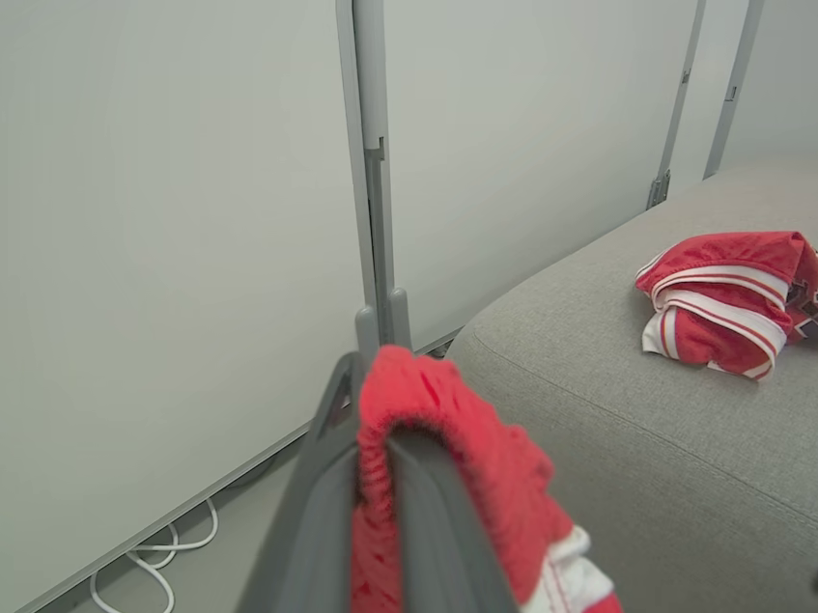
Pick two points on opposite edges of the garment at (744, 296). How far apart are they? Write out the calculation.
True size ≈ 12.5 cm
Endpoints: (737, 233), (754, 378)
Size in the image = √((754 - 737)² + (378 - 233)²) = 146 px
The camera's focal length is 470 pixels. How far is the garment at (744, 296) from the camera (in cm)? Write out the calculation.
Depth = focal length · true size / size in the image = 470 · 12.5 / 146 = 40.2 cm
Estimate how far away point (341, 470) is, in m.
0.074
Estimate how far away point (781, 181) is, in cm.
82.8
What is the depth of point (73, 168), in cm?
44.3
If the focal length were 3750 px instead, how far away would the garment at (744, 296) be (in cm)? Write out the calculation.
Depth = focal length · true size / size in the image = 3750 · 12.5 / 146 = 321.1 cm
